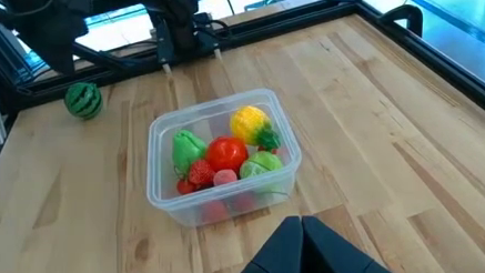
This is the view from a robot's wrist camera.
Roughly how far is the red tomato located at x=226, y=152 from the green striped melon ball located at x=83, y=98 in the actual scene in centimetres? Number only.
33.6

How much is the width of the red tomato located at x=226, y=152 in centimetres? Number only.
5.1

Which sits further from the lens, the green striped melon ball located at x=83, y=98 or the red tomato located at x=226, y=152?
green striped melon ball

